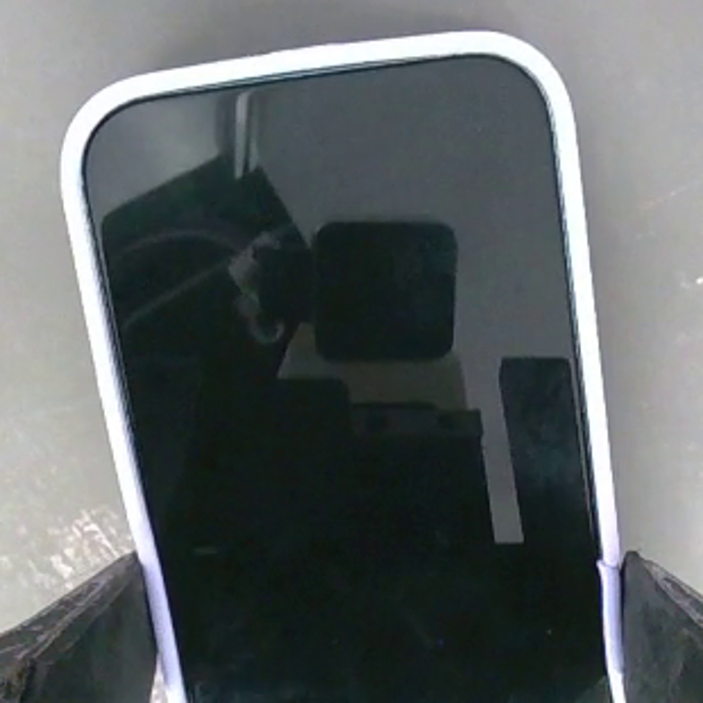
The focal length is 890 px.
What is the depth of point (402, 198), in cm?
12.7
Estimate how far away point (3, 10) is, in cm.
14.1
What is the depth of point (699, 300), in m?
0.150
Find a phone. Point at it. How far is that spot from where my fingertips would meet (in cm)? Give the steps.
Where the fingertips would meet: pixel (394, 577), depth ≈ 14.9 cm
Phone: pixel (329, 239), depth ≈ 12.8 cm
Ahead = object depth - fingertip depth = 12.8 - 14.9 = -2.1 cm
Right of the fingertips ≈ -0.9 cm
Down from the fingertips ≈ -5.1 cm
Total distance = √(ahead² + right² + down²) = √((-2.1)² + (-0.9)² + (-5.1)²) = 5.6 cm
